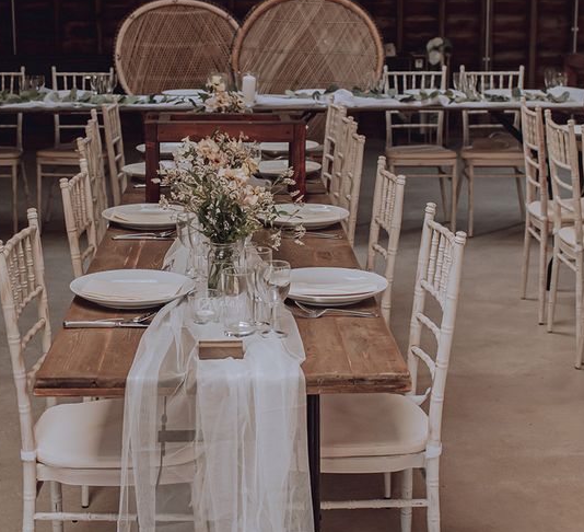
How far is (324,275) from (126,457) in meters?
0.88

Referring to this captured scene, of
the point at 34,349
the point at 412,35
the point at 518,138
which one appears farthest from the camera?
the point at 412,35

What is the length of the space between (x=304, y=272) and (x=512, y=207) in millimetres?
5250

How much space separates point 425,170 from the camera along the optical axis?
10040mm

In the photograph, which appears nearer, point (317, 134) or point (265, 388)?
point (265, 388)

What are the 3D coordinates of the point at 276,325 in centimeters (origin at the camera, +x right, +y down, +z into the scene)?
(-4, 14, 274)

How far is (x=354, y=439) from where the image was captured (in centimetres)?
285

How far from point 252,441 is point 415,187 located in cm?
662

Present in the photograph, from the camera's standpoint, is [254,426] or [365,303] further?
[365,303]

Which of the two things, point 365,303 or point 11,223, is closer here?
point 365,303

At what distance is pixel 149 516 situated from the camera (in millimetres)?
2599

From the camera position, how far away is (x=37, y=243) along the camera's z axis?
10.1 feet

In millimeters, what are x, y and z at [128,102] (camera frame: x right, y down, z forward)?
(-1000, -1000, 7027)

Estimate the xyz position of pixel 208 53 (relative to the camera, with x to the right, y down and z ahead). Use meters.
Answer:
(-0.57, -1.44, 7.81)

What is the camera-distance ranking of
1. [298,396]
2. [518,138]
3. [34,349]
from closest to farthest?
[298,396] → [34,349] → [518,138]

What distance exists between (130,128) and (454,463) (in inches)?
347

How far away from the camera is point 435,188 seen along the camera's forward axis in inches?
353

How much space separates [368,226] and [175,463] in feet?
16.4

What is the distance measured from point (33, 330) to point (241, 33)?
478 centimetres

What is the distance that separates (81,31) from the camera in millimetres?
11710

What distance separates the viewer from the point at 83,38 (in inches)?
462

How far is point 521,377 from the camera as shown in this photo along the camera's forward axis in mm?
4753

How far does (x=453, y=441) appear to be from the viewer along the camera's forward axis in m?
4.08
